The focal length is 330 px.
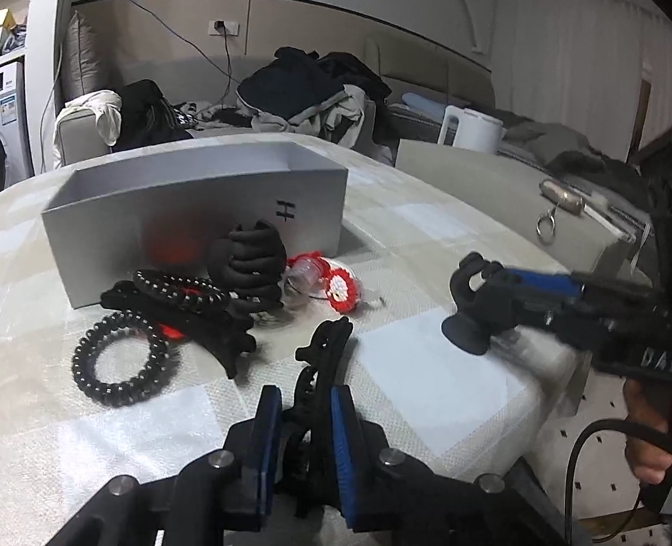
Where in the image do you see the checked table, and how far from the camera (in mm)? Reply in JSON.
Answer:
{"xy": [38, 431], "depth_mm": 83}

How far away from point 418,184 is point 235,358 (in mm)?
400

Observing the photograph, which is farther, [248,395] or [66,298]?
[66,298]

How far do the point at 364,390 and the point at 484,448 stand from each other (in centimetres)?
6.2

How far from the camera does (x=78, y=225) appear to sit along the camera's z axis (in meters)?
0.125

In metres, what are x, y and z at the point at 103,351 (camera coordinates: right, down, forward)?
(-0.114, 0.036, 0.129)

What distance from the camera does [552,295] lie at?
0.130 m

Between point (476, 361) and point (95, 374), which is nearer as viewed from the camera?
point (95, 374)

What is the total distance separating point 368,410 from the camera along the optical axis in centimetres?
13.0

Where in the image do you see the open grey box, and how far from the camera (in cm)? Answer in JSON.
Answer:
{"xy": [198, 207], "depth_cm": 15.6}

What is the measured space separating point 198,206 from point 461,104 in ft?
10.246

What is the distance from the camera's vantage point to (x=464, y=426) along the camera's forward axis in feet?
0.419

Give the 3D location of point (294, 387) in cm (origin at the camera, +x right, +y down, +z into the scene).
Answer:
(-1.8, 4.9, 13.4)

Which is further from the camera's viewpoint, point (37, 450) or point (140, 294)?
point (140, 294)

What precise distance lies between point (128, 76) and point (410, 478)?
184.7 centimetres

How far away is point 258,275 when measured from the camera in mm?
152

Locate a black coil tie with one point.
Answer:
(125,357)

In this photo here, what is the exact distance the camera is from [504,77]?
2.672m

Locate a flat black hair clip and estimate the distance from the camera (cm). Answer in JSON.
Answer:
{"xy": [321, 362], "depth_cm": 13.6}

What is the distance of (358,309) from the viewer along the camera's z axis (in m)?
0.189

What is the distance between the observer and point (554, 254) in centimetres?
33.6
